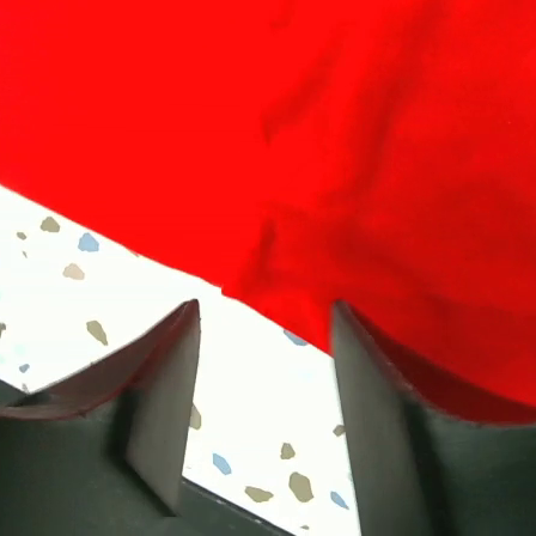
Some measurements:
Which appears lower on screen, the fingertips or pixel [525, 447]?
pixel [525, 447]
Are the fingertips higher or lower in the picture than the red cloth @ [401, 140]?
lower
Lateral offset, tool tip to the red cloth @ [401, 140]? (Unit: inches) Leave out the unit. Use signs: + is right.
1.8
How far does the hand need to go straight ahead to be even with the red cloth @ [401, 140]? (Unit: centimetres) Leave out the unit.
5.1
